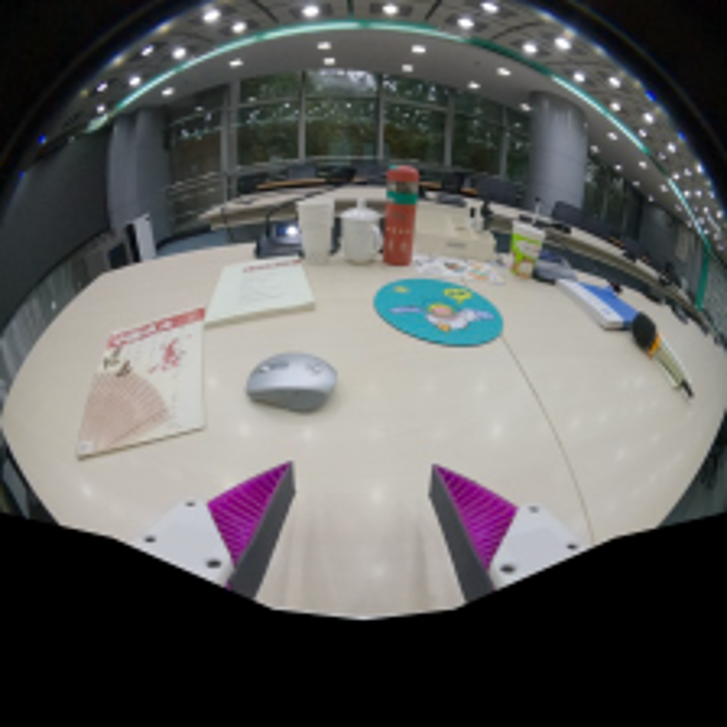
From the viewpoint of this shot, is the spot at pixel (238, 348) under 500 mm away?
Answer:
yes
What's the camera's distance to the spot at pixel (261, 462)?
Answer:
The spot at pixel (261, 462) sits about 234 mm away.
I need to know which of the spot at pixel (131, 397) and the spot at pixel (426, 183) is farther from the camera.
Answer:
The spot at pixel (426, 183) is further away.
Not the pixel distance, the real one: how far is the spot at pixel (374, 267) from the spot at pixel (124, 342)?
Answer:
About 527 mm.
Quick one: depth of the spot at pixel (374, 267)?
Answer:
Close to 589 mm.
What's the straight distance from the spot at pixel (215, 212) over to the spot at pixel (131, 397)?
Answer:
Looks like 1773 mm.
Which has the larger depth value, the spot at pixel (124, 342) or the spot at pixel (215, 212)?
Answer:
I'd go with the spot at pixel (215, 212).
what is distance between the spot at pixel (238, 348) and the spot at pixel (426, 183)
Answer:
Approximately 3885 mm.
